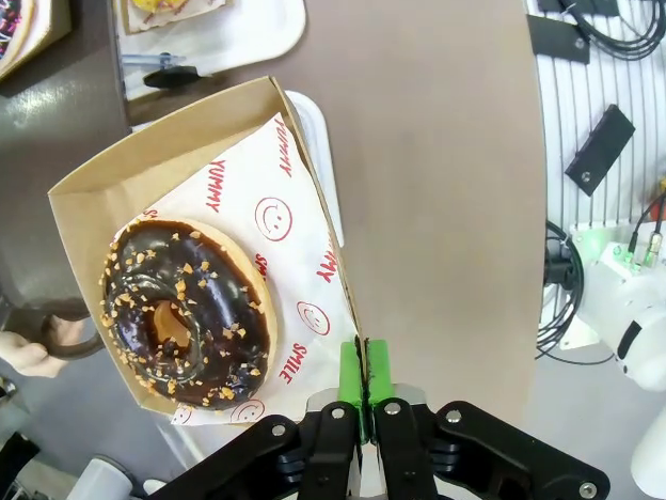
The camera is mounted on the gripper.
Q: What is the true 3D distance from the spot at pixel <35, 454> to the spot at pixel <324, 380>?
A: around 416.4 centimeters
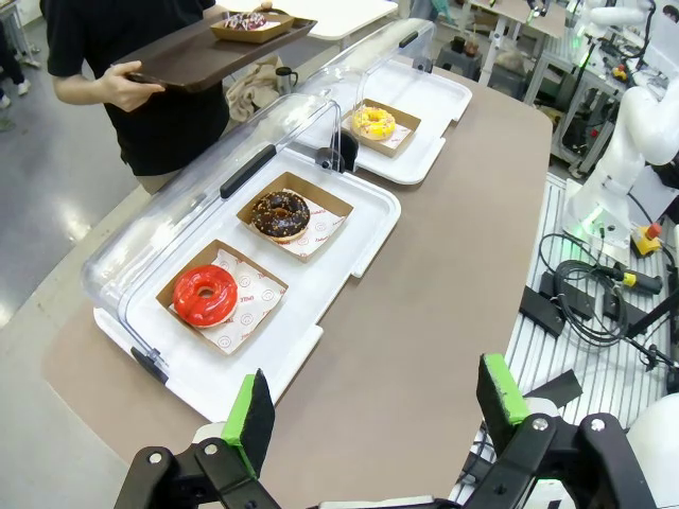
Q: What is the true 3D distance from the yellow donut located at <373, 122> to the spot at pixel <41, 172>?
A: around 214.8 centimeters
